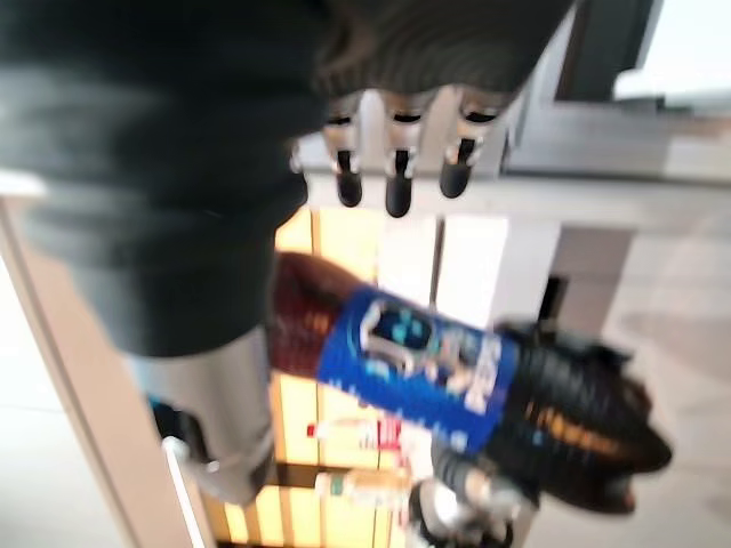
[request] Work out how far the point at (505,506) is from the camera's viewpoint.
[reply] Looks like 18.8 cm.
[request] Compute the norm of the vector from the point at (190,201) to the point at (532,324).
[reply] I get 17.0 cm.
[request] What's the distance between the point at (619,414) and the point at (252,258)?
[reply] Around 16.2 cm.
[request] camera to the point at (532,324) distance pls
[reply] 17.6 cm or so.
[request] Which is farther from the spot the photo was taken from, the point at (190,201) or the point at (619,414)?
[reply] The point at (619,414), I'd say.
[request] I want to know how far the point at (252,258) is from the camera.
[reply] Somewhere near 6.5 cm.
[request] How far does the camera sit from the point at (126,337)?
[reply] It's 6.7 cm away.
